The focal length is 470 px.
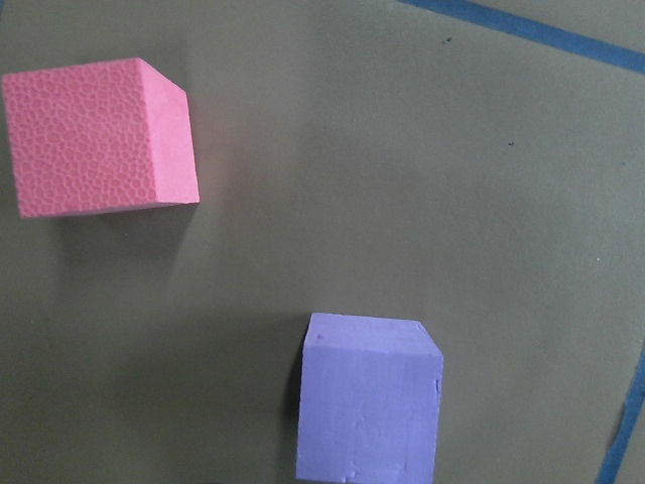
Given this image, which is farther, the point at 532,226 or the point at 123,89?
the point at 532,226

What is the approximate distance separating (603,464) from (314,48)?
285 mm

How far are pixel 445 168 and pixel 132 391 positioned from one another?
21.8 cm

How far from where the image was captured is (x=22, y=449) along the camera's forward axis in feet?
0.889

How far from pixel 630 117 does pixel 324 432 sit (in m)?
0.229

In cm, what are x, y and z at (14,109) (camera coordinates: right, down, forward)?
(-13.1, -5.5, 19.6)

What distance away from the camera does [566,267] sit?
25.7cm

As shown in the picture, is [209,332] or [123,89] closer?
[123,89]

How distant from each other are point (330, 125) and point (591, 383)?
0.675 feet

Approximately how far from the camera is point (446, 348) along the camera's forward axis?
262 millimetres

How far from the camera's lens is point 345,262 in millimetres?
260

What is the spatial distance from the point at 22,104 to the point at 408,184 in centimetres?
18.6

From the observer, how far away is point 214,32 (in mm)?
254

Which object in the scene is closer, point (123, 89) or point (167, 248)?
point (123, 89)

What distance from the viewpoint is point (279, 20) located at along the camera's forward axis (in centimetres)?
25.2

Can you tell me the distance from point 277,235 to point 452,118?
0.115 meters

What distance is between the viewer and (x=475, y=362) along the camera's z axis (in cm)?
26.2

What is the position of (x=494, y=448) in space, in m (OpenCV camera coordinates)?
(0.098, 0.119, 0.265)

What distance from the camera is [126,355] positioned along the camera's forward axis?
0.872 feet

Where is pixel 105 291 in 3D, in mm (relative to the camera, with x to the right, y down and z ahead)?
(-123, 29, 264)

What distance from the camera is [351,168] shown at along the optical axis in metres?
0.256
